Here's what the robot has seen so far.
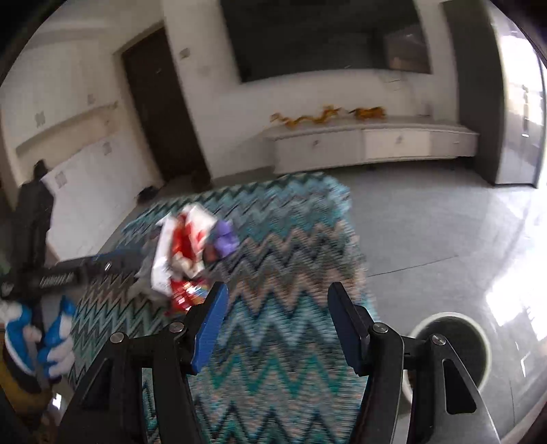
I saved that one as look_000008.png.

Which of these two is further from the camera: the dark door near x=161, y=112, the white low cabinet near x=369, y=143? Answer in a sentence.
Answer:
Comparing the white low cabinet near x=369, y=143 and the dark door near x=161, y=112, the more distant object is the dark door.
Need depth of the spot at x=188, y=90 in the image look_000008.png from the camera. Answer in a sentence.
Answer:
The z-distance from the camera to the spot at x=188, y=90 in the image look_000008.png is 133 cm.
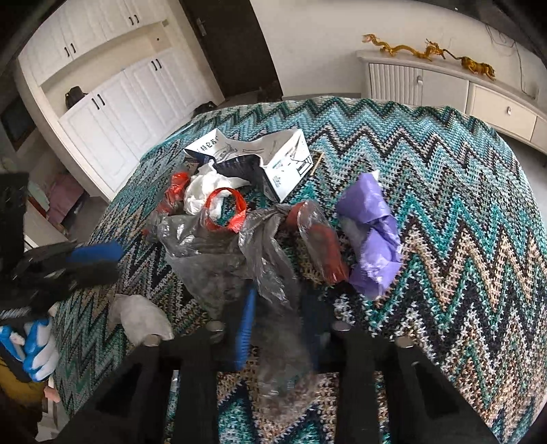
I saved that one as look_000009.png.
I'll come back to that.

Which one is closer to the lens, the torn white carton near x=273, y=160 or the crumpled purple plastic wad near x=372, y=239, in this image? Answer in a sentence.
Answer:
Looking at the torn white carton near x=273, y=160 and the crumpled purple plastic wad near x=372, y=239, the camera sits closer to the crumpled purple plastic wad.
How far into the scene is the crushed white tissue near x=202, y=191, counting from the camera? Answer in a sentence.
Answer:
From where the picture was taken, the crushed white tissue near x=202, y=191 is about 16 cm away.
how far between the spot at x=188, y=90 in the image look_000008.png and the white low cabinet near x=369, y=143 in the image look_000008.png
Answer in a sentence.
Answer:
The spot at x=188, y=90 in the image look_000008.png and the white low cabinet near x=369, y=143 in the image look_000008.png sit about 148 cm from each other.
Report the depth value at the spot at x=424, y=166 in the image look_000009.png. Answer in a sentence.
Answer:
The spot at x=424, y=166 in the image look_000009.png is at a depth of 15 cm.
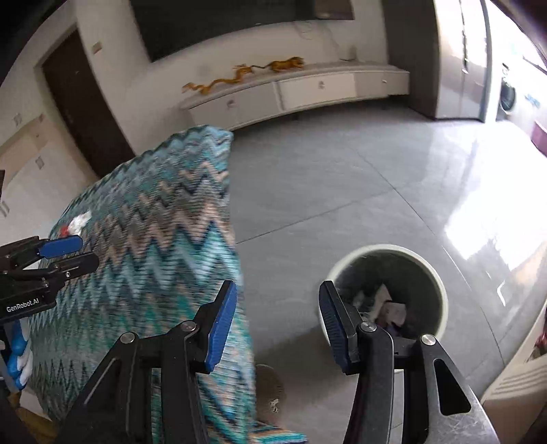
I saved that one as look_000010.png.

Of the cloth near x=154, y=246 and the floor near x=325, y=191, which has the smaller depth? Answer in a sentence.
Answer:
In the comparison between the cloth near x=154, y=246 and the floor near x=325, y=191, the closer to the camera is the cloth.
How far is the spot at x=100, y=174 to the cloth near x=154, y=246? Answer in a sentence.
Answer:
As the crow flies, the spot at x=100, y=174 to the cloth near x=154, y=246 is 285 cm.
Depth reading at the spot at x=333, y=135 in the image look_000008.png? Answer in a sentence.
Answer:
The camera sees the spot at x=333, y=135 in the image look_000008.png at a depth of 126 cm.
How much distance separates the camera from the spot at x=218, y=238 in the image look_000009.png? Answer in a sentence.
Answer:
The spot at x=218, y=238 in the image look_000009.png sits 15 cm from the camera.
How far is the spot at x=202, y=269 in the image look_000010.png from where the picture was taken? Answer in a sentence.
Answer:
The picture puts the spot at x=202, y=269 in the image look_000010.png at a depth of 19 cm.
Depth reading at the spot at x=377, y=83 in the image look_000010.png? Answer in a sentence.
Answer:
Relative to the camera, the spot at x=377, y=83 in the image look_000010.png sits at a depth of 121 cm.
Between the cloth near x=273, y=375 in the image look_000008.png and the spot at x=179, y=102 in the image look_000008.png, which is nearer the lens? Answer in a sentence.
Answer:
Of the spot at x=179, y=102 in the image look_000008.png and the cloth near x=273, y=375 in the image look_000008.png, the lower depth value goes to the cloth near x=273, y=375 in the image look_000008.png.
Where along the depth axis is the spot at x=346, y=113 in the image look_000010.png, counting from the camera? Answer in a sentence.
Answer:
The spot at x=346, y=113 in the image look_000010.png is at a depth of 139 cm.
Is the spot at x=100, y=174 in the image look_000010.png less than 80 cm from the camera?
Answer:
no
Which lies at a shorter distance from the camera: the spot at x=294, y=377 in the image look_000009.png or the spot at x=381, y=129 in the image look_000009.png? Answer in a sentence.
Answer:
Of the spot at x=294, y=377 in the image look_000009.png and the spot at x=381, y=129 in the image look_000009.png, the shallower in depth is the spot at x=294, y=377 in the image look_000009.png.
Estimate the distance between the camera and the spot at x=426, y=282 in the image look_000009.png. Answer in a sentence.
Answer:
In camera coordinates, the spot at x=426, y=282 in the image look_000009.png has a depth of 10 cm.
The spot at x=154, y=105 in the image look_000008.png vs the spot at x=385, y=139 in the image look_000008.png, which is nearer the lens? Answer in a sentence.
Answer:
Of the spot at x=385, y=139 in the image look_000008.png and the spot at x=154, y=105 in the image look_000008.png, the one nearer the lens is the spot at x=385, y=139 in the image look_000008.png.
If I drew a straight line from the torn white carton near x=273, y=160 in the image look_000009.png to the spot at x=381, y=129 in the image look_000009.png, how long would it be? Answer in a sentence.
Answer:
Measured in 3D, the distance from the torn white carton near x=273, y=160 in the image look_000009.png to the spot at x=381, y=129 in the image look_000009.png is 14 cm.
